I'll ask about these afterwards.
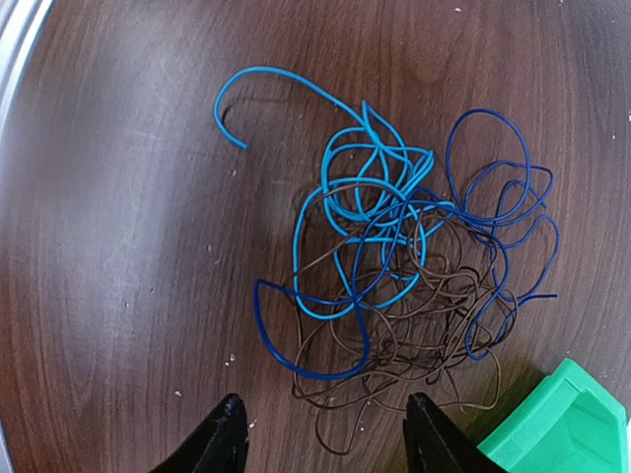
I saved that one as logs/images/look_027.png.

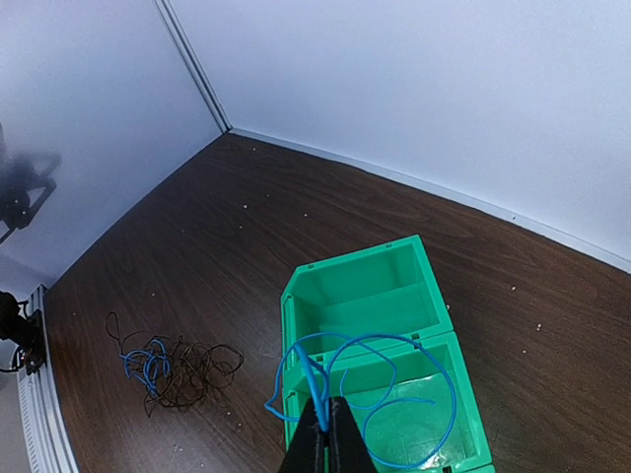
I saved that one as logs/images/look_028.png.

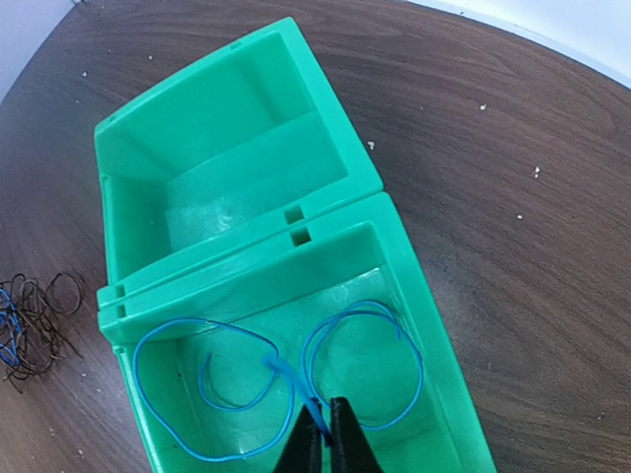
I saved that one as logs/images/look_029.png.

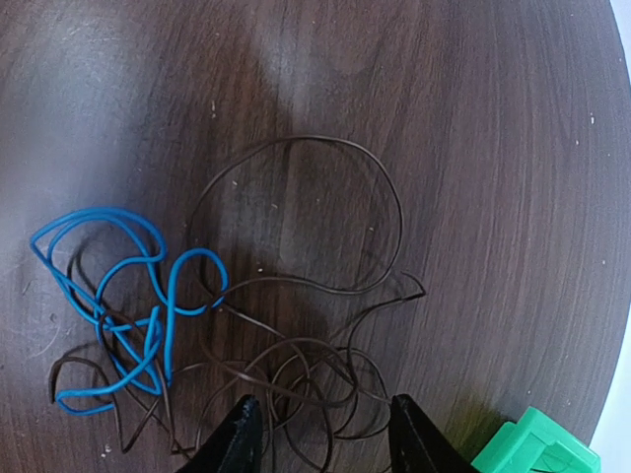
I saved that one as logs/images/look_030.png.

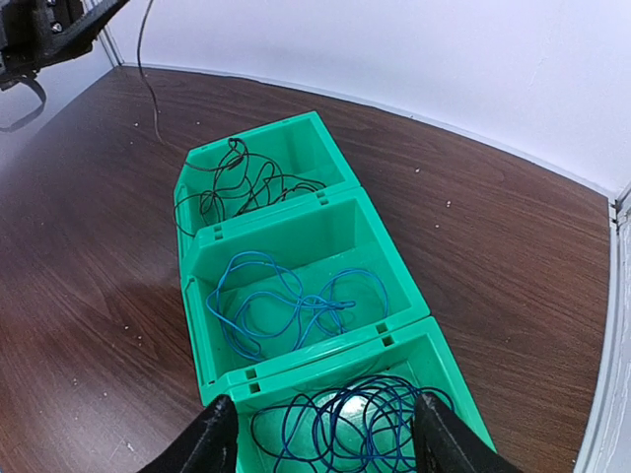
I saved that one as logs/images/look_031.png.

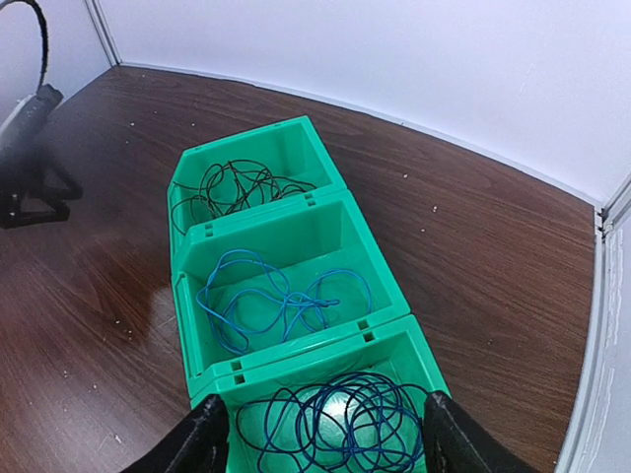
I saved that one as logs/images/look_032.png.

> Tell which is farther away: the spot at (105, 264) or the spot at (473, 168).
spot at (473, 168)
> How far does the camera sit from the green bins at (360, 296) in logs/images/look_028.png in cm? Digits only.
40.5
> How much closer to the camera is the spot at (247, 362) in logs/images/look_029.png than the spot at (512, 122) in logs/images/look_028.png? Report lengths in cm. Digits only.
16.1
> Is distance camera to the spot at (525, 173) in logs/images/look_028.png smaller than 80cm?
yes
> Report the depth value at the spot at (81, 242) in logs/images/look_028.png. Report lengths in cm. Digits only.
75.7
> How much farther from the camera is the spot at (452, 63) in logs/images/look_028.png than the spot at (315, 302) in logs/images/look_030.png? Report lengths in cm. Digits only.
21.4
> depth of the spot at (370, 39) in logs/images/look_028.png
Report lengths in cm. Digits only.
41.4
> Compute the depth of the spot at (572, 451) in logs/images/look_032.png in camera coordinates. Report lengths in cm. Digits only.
20.3
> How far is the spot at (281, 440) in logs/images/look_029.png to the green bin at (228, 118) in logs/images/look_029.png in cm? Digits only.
20.4
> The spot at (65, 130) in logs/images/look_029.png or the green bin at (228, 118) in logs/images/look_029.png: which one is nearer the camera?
green bin at (228, 118) in logs/images/look_029.png
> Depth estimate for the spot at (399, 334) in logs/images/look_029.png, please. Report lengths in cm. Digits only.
17.3
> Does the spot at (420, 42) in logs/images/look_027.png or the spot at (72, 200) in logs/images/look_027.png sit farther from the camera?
spot at (420, 42) in logs/images/look_027.png
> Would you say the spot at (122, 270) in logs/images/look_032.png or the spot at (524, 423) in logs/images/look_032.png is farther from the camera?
spot at (122, 270) in logs/images/look_032.png
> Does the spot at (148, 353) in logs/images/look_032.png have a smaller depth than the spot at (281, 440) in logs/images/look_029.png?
no
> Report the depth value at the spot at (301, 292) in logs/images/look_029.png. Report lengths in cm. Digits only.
17.6
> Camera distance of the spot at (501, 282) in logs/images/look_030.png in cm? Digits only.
18.3
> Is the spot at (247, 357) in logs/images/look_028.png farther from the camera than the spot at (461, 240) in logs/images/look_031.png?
yes
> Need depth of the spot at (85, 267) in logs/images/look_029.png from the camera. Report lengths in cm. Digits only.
24.3
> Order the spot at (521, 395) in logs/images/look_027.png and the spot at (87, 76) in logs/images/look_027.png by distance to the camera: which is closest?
spot at (87, 76) in logs/images/look_027.png
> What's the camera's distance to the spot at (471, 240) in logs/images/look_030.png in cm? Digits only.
17.2
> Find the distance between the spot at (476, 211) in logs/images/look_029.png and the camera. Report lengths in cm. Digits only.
18.8
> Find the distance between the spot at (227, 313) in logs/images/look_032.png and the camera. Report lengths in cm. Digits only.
30.6
